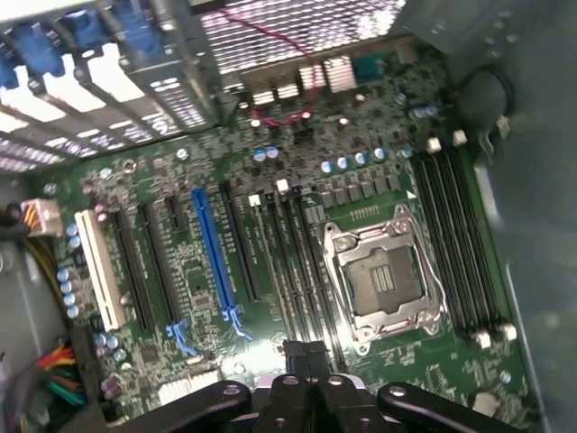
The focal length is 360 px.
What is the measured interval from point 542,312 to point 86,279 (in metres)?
0.326

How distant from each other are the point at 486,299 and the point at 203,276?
217 millimetres

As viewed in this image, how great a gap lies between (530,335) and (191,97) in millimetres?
287

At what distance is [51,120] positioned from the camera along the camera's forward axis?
0.185m

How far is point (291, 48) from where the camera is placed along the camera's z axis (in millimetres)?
219

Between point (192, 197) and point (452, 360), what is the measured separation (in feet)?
0.766

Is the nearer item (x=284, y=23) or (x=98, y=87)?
(x=98, y=87)

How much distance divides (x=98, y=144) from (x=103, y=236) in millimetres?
67

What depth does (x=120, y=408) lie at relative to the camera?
25.9cm

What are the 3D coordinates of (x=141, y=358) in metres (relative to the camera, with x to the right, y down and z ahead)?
(-0.108, 0.103, 0.262)

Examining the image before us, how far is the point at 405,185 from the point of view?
0.891 feet

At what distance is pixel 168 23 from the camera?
15.2 centimetres

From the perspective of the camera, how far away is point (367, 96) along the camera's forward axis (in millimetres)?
271

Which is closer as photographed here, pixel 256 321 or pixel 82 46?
pixel 82 46

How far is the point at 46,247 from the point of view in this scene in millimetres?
252

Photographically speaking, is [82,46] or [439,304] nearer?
[82,46]

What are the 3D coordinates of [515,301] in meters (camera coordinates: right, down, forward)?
(0.172, 0.061, 0.266)

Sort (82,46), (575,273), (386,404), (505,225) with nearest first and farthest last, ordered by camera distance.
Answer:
1. (386,404)
2. (82,46)
3. (575,273)
4. (505,225)

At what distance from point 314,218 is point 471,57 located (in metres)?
0.153

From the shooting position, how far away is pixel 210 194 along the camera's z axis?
0.872 feet

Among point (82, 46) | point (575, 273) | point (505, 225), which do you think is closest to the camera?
point (82, 46)

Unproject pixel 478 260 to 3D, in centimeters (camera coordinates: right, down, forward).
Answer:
(14.6, 3.0, 27.0)

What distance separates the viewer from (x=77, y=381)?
0.238 meters
